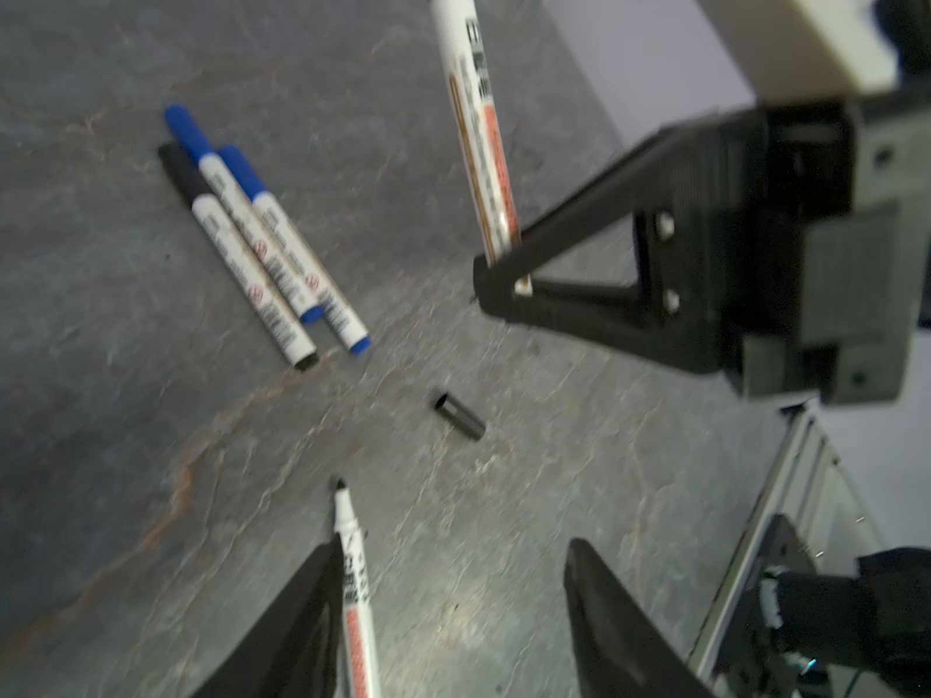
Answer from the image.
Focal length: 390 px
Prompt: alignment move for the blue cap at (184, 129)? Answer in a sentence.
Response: Translate 5.7 inches left and 3.5 inches up.

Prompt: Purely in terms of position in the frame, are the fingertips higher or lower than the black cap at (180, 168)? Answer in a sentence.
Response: In the frame, the fingertips appear lower than the black cap at (180, 168).

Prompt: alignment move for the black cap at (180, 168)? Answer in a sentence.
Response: Translate 5.6 inches left and 2.8 inches up.

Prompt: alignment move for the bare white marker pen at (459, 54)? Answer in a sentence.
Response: Translate 0.2 inches right and 4.2 inches up.

